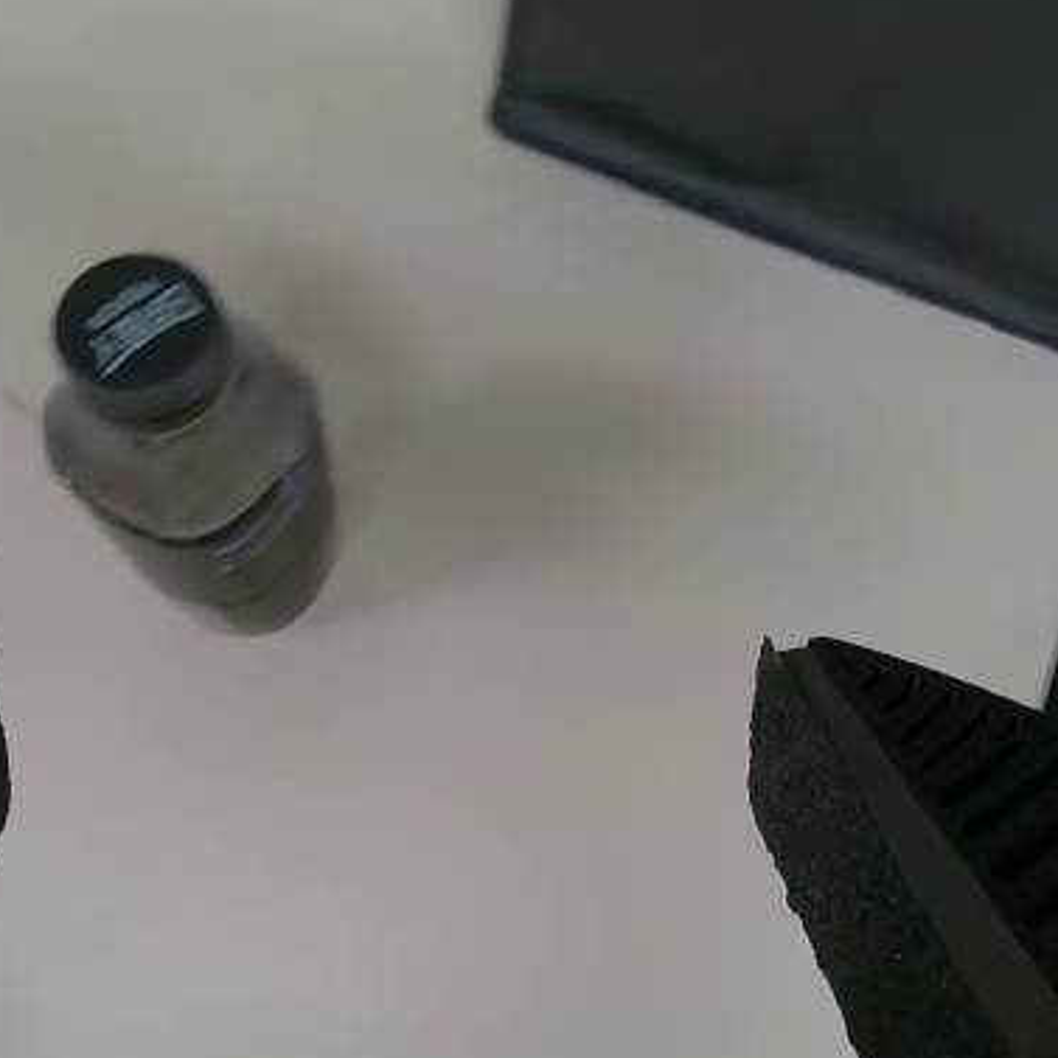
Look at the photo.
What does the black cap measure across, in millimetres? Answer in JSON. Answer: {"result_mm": 37}
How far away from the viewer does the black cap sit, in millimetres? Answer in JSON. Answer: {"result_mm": 253}
